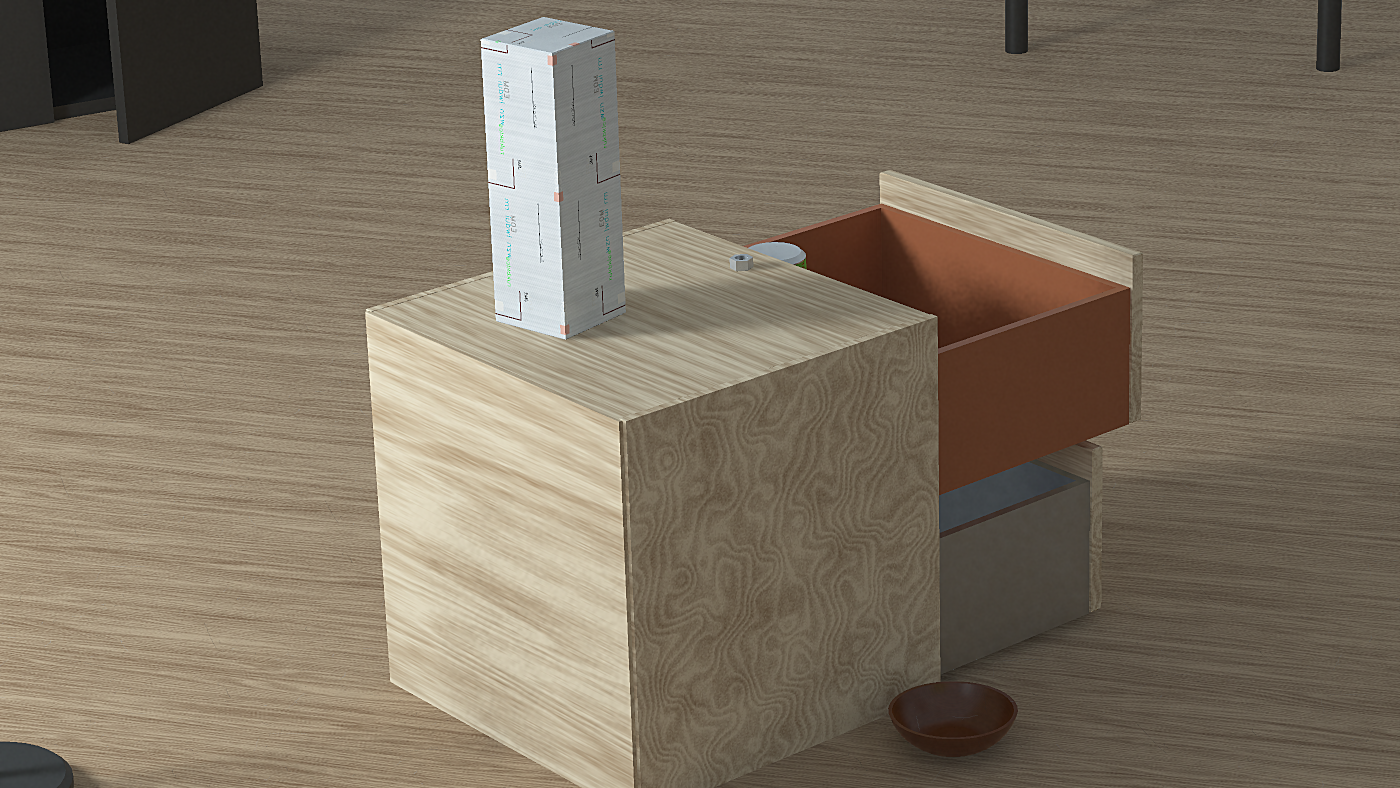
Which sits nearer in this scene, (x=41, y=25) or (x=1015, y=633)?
(x=1015, y=633)

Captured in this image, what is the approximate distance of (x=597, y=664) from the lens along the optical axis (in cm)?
275.7

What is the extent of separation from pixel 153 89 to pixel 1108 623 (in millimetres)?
1709

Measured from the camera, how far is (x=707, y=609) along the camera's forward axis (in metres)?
2.756

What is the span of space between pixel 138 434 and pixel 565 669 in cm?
84.7

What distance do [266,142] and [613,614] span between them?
5.668 feet

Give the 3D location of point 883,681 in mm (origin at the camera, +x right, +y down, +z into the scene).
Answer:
(142, 223, 2901)

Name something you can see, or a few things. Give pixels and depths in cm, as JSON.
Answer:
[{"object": "box", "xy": [554, 176], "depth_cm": 276.3}, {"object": "nut", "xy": [741, 262], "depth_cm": 293.7}]

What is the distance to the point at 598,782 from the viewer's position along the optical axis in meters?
2.797

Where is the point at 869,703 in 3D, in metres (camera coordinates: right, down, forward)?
(0.131, 0.239, 2.897)

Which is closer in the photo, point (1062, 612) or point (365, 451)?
point (1062, 612)

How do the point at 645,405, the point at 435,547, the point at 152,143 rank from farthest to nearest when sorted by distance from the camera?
the point at 152,143
the point at 435,547
the point at 645,405

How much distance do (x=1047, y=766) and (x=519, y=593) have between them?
0.419m

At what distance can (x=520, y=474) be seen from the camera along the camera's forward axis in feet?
9.090

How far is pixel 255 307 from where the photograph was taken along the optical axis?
381.7 cm

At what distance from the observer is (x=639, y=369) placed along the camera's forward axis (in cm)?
274.8

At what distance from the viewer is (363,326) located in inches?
147.85

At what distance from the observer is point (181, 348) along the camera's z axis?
12.182ft
